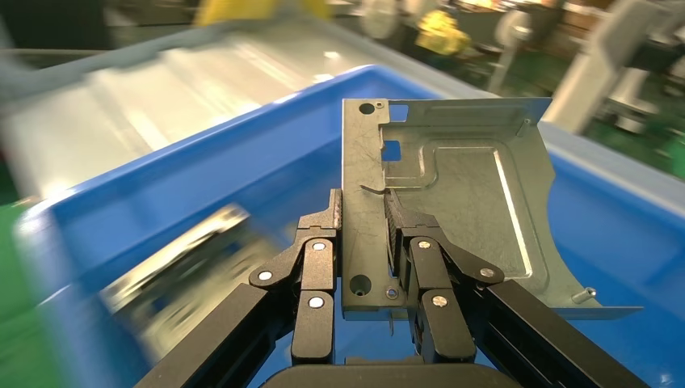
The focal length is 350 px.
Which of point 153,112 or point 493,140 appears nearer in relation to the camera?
point 493,140

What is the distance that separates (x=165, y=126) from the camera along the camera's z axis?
45.0 cm

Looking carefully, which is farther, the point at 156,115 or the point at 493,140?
the point at 156,115

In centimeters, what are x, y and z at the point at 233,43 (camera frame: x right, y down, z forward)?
(-19.0, -26.3, 59.6)

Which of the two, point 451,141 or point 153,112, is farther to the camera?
point 153,112

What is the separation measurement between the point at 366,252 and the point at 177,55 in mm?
570

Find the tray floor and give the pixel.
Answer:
(266, 186)

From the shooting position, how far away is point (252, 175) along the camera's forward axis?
1.118 feet

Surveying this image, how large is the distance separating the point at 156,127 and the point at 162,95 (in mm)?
77

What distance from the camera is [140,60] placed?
1.849ft

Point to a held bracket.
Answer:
(451, 206)

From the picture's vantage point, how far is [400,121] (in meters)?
0.196

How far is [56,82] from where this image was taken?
494mm

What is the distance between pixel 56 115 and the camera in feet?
1.471

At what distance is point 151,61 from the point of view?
568 mm

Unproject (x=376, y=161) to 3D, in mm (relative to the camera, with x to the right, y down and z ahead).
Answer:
(15, -18, 171)

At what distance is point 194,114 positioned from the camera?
473mm

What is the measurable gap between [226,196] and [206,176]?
2.6cm

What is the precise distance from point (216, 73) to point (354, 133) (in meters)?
0.440
